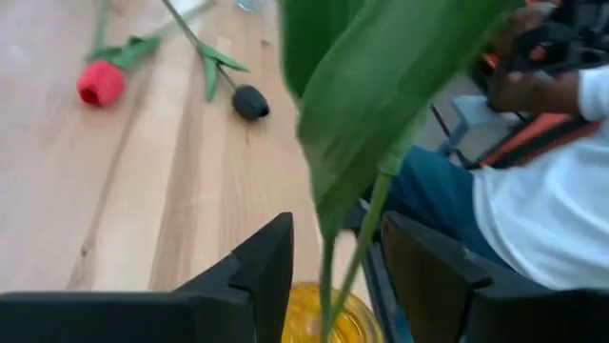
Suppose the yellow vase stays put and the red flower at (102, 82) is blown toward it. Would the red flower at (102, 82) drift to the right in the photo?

yes

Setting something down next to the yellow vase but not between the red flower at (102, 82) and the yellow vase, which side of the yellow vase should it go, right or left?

right

